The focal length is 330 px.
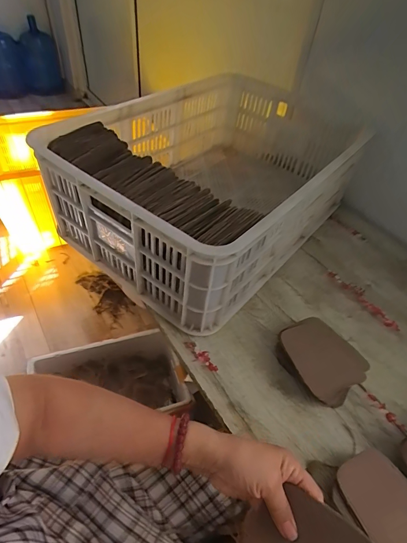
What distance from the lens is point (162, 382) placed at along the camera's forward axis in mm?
1059

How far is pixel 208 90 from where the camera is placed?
0.89 metres

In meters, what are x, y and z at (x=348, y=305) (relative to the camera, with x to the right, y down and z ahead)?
(0.283, 0.067, 0.643)

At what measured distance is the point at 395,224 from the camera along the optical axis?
834 millimetres

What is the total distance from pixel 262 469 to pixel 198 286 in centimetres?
24.0

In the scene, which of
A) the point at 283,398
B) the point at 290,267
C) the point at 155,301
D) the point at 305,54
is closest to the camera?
the point at 283,398

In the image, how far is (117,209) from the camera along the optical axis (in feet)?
1.56

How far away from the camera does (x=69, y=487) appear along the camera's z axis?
1.213ft

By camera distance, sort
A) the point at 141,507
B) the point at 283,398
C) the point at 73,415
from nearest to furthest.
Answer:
the point at 73,415 < the point at 141,507 < the point at 283,398

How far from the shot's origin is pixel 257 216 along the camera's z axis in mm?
467

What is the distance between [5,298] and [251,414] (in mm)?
1278

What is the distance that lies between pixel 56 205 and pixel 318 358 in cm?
54.6

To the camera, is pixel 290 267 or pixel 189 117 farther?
pixel 189 117

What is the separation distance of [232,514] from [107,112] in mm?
756

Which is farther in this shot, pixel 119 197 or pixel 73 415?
pixel 119 197

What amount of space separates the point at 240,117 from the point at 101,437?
3.200 feet

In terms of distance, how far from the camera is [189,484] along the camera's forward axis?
1.325 ft

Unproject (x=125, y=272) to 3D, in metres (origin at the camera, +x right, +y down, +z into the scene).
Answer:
(-0.143, 0.002, 0.596)

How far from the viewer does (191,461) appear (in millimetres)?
332

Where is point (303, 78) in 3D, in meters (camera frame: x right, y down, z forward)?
(0.266, -0.511, 0.904)

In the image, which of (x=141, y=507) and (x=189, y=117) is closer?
(x=141, y=507)

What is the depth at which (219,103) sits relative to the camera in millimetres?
957

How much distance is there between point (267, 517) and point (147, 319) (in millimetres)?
1006
